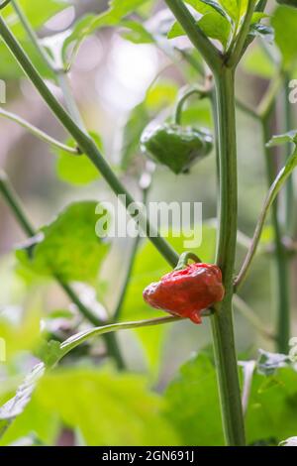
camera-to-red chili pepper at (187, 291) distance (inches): 20
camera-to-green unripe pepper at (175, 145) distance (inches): 25
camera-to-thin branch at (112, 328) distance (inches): 20
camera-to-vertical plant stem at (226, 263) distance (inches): 20
